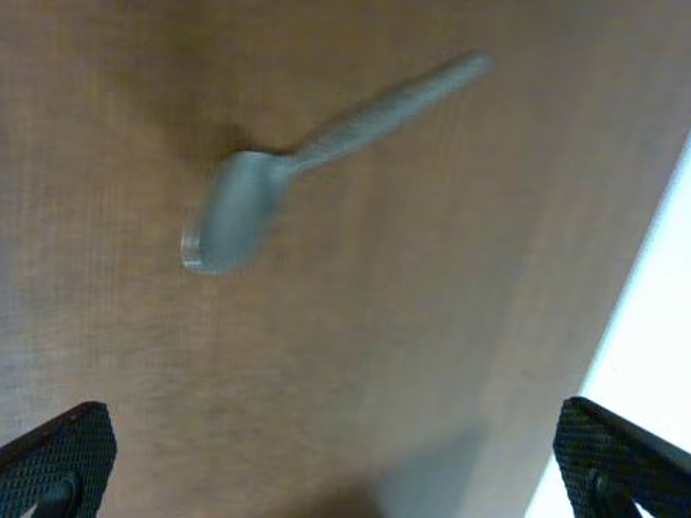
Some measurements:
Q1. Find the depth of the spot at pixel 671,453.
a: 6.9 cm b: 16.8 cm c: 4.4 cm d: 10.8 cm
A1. a

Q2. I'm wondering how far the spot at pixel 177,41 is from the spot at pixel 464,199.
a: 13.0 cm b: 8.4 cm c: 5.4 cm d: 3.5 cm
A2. a

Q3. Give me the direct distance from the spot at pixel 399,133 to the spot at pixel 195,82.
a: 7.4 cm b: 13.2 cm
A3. a

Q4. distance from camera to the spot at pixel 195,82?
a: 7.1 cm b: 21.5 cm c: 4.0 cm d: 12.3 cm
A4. d

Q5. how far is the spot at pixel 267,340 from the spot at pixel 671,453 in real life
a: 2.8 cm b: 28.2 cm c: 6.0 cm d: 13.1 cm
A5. d

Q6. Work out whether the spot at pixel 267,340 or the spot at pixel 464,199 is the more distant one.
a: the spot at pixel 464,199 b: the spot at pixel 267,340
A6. a

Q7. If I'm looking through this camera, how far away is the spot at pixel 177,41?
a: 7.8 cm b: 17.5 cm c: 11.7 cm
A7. c

